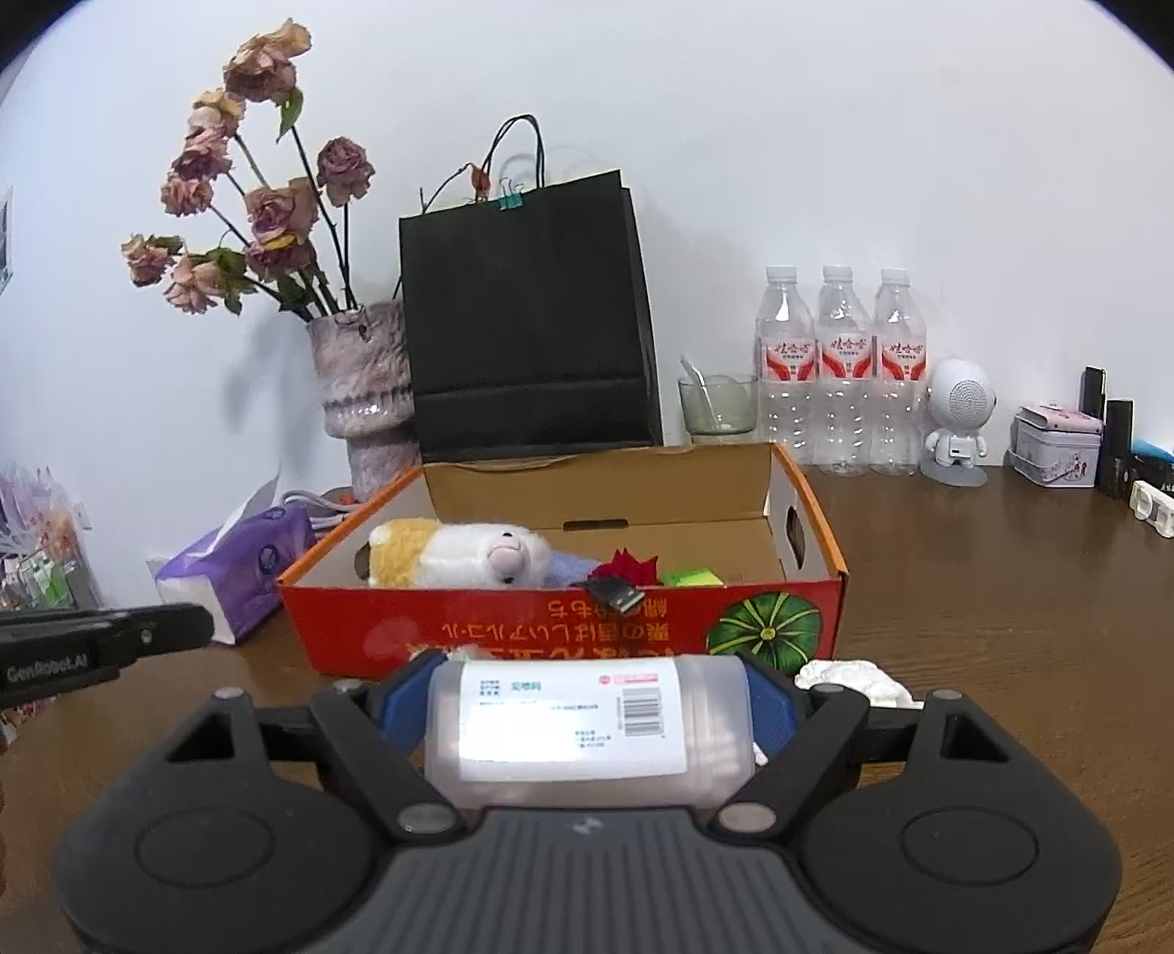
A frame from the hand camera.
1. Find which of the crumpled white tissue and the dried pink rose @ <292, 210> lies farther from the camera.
The dried pink rose.
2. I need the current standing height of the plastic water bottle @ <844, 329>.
About 20.9 cm.
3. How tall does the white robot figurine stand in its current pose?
About 11.9 cm.
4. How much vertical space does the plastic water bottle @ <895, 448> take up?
About 20.7 cm.
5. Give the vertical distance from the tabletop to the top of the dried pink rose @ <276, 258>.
About 32.5 cm.
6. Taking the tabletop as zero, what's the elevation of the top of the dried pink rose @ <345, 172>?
About 41.4 cm.
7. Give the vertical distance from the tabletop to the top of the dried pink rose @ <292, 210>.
About 38.1 cm.
